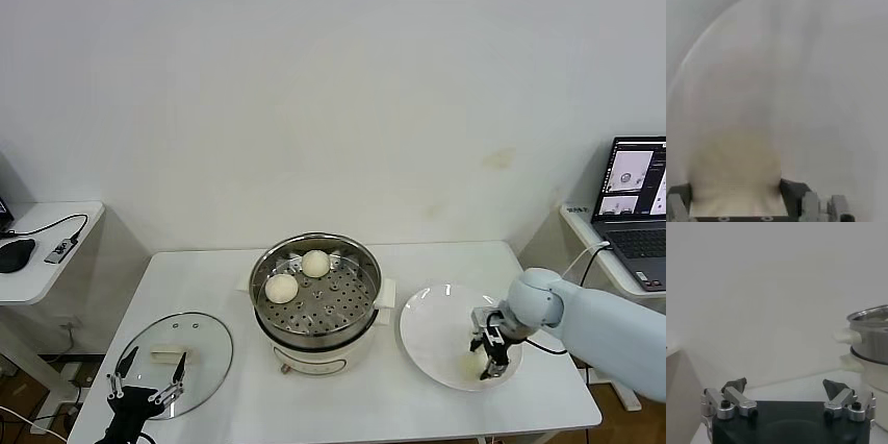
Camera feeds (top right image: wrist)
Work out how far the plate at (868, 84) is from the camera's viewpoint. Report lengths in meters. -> Roughly 0.271 metres.
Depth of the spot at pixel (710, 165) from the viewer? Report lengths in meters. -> Roughly 0.241 metres.
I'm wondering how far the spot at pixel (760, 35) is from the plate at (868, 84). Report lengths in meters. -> Roughly 0.102 metres.
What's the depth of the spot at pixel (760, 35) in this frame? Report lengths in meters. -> Roughly 0.236 metres.
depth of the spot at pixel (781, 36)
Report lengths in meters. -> Roughly 0.244 metres.
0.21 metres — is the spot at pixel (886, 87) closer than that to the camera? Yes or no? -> No.
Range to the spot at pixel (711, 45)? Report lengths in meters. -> Roughly 0.221 metres.
